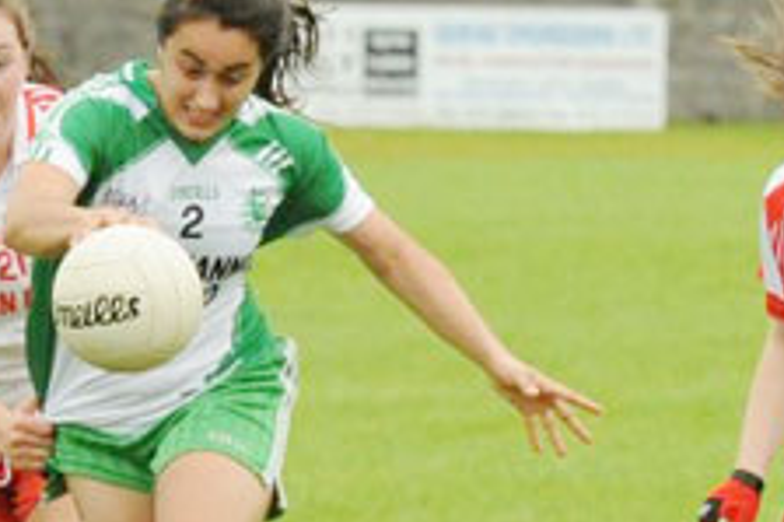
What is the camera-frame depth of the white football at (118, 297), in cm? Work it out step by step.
Edges: (51, 297), (204, 297)
Real span across the view ≈ 26.2 cm
Apparent span = 204 − 51 = 153 px
Focal length ≈ 7100 px
Depth = focal length × real span ÷ apparent span = 7100 × 26.2 ÷ 153 = 1215.8 cm
